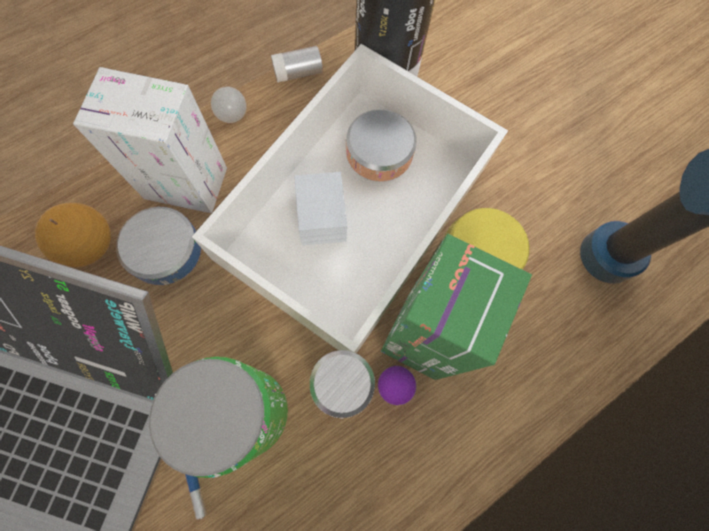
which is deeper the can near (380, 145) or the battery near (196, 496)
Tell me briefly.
The can, by depth.
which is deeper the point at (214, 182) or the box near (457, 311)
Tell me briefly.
The point at (214, 182), by depth.
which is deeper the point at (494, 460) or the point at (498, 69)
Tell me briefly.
The point at (498, 69), by depth.
